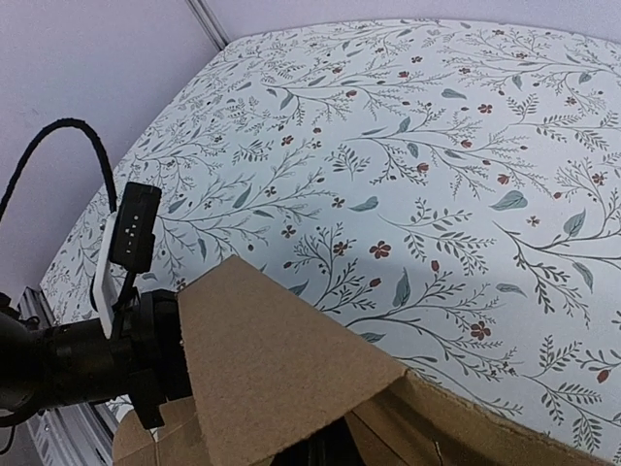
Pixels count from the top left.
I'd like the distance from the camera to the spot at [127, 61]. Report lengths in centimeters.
56.8 cm
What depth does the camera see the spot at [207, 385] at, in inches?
3.6 in
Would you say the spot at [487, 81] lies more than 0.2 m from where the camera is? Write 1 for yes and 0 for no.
1
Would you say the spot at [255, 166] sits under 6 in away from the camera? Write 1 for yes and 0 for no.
0
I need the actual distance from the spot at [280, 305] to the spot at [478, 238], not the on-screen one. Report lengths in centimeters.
18.4 cm
